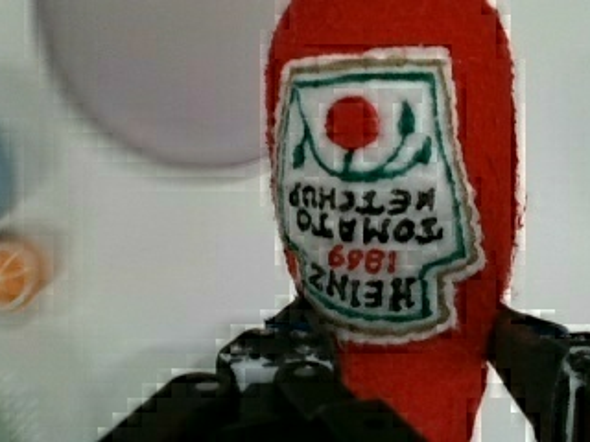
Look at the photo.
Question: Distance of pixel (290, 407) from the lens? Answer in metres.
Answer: 0.101

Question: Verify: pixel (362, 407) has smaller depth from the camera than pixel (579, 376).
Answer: Yes.

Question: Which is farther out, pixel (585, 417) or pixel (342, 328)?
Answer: pixel (342, 328)

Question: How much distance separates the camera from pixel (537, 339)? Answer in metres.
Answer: 0.135

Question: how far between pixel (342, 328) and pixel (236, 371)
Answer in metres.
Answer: 0.032

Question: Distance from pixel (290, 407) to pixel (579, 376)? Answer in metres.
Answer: 0.061

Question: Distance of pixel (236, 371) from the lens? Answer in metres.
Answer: 0.113

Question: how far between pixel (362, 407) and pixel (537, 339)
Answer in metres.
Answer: 0.065

